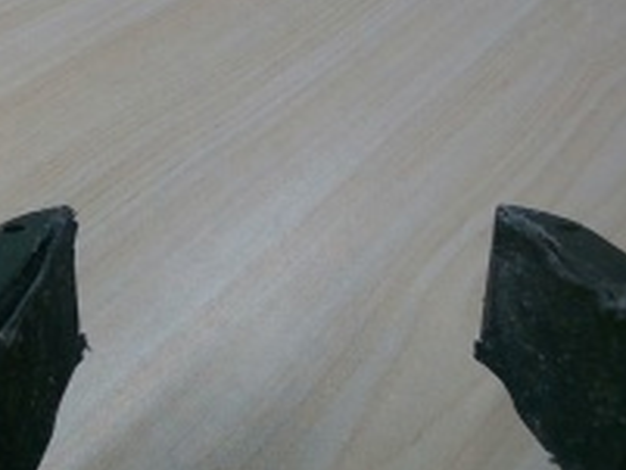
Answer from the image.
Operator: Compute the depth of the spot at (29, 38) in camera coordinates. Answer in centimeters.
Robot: ~18.5 centimeters
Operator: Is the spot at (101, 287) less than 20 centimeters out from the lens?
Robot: Yes
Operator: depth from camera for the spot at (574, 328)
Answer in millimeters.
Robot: ~84 millimeters
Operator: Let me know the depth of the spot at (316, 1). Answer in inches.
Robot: ~8.6 inches
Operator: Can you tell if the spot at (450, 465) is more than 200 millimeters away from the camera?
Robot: No
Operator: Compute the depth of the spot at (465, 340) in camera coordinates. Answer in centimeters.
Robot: ~15.3 centimeters
